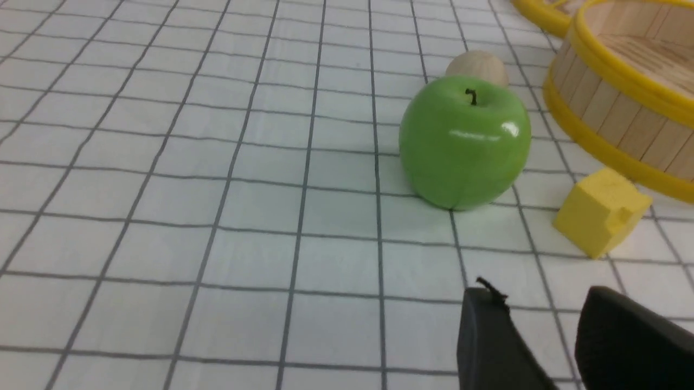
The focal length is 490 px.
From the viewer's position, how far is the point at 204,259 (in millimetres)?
269

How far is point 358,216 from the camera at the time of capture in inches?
12.10

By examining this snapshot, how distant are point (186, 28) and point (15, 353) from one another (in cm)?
32.2

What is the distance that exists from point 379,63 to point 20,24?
312 mm

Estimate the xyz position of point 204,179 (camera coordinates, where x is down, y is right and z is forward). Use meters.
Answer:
(-0.014, -0.093, 0.313)

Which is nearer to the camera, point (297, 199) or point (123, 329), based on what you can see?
point (123, 329)

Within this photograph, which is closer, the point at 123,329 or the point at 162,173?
the point at 123,329

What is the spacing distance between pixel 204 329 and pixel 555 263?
0.682 feet

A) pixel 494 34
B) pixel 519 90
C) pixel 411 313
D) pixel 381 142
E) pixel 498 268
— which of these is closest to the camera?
pixel 411 313

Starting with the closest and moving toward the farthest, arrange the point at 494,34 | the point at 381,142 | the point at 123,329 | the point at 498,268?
the point at 123,329
the point at 498,268
the point at 381,142
the point at 494,34

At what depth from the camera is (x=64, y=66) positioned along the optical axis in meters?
0.383

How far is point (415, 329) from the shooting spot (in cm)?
25.5

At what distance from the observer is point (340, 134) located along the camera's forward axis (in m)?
0.366

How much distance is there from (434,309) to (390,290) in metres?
0.026

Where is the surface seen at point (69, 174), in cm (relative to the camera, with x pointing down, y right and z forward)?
(-1.7, -17.2, 30.2)

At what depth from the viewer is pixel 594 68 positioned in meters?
0.370

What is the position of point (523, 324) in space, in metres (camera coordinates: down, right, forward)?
(0.067, 0.094, 0.267)

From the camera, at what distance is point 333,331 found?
0.248m

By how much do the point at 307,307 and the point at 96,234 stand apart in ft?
0.409

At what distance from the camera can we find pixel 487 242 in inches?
12.07

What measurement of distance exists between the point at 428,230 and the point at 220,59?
239 millimetres

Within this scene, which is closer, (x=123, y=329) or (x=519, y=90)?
(x=123, y=329)

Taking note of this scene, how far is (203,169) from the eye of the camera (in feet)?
1.049
